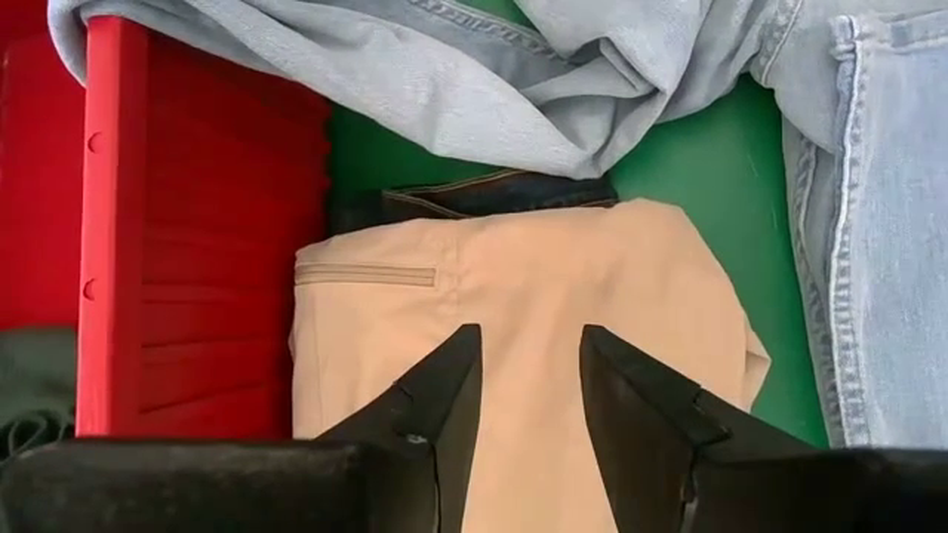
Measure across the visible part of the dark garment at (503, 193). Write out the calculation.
True size ≈ 21.3 cm
Edge pixels: (329, 212), (609, 183)
Size in the image = √((609 - 329)² + (212 - 183)²) = 281 px
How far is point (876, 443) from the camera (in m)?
0.259
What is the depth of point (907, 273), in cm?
26.3
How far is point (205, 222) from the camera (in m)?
0.264
